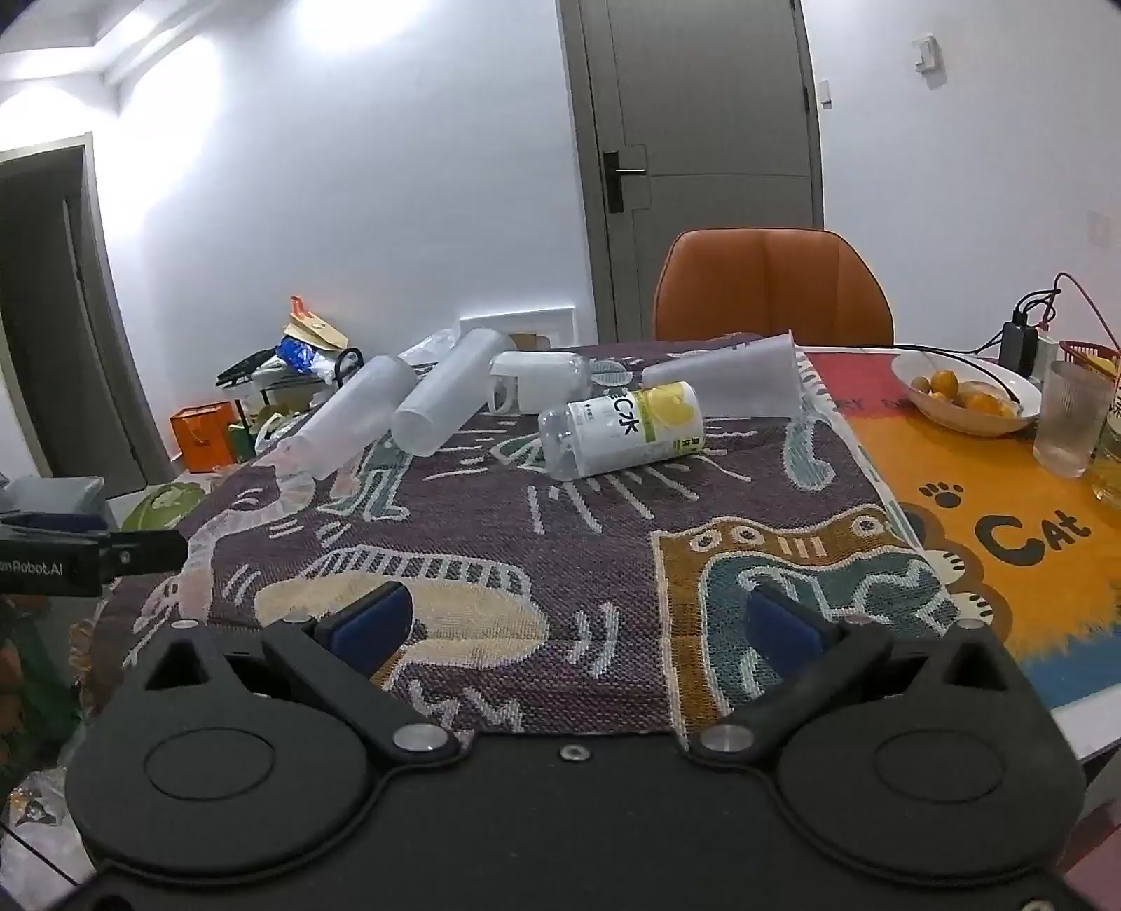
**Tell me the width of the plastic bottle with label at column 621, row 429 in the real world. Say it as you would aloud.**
six centimetres

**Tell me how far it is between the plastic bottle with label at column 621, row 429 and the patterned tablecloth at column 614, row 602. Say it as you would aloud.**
fifteen centimetres

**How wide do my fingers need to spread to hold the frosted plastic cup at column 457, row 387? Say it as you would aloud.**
six centimetres

